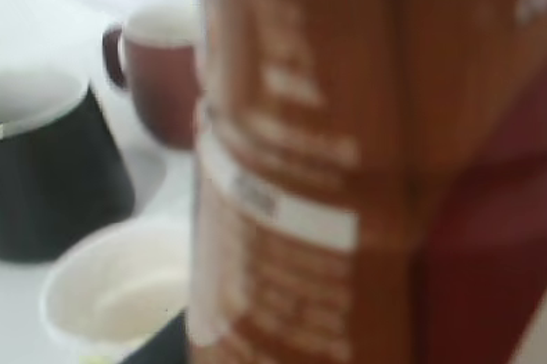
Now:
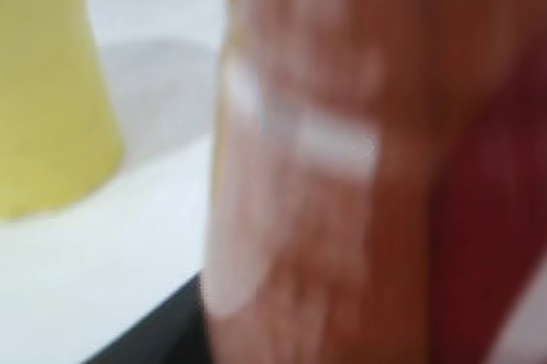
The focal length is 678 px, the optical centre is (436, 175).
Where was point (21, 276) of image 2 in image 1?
out of view
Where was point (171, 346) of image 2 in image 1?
on the gripper
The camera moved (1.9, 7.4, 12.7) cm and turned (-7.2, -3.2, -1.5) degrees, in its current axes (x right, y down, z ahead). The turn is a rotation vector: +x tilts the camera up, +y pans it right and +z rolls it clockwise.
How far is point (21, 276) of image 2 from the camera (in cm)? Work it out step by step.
Match in image 1: out of view, so can't triangulate
Estimated depth ≈ 18.3 cm
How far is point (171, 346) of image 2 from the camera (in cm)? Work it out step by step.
Match in image 1: it moves with the camera, so can't triangulate
Estimated depth ≈ 9.2 cm
